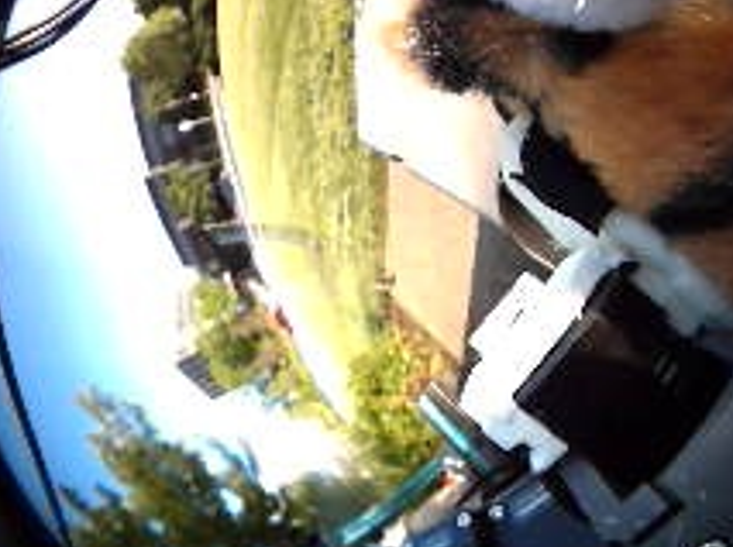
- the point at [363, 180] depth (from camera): 1.7 metres
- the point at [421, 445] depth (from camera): 1.8 metres
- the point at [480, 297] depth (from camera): 1.3 metres
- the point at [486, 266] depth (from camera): 1.1 metres
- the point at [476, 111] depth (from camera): 0.3 metres
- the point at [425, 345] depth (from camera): 2.1 metres
